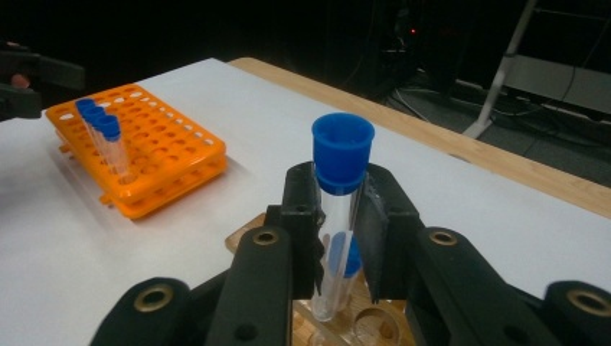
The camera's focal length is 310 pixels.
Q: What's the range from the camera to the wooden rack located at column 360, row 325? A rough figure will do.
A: approximately 164 mm
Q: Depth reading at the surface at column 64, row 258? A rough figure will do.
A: approximately 290 mm
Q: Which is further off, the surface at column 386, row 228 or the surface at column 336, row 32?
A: the surface at column 336, row 32
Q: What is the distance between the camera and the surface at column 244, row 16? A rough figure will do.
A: approximately 1535 mm
